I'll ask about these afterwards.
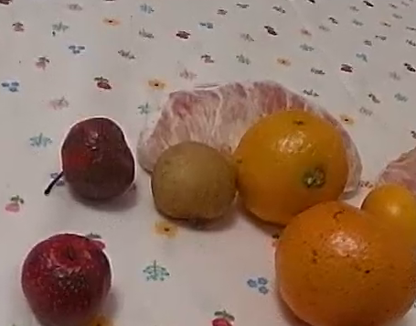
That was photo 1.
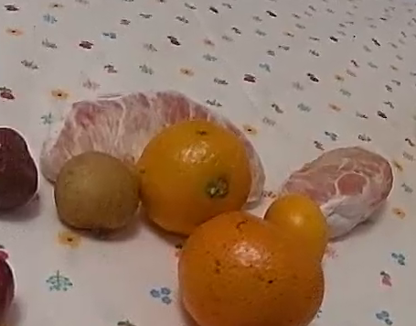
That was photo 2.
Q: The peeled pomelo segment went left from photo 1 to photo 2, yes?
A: yes
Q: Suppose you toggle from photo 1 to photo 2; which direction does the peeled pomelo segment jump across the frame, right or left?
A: left
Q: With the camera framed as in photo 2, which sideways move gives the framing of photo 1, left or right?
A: left
